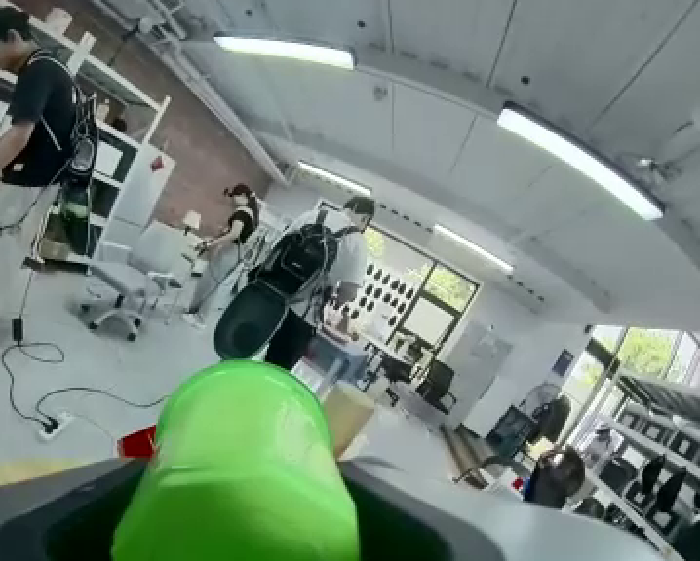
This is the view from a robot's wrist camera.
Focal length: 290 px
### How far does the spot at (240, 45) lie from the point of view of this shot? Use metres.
~2.06 meters

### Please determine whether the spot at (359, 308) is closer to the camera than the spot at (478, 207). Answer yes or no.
No

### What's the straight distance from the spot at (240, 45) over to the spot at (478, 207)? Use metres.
~3.22 meters

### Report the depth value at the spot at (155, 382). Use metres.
~1.56 meters

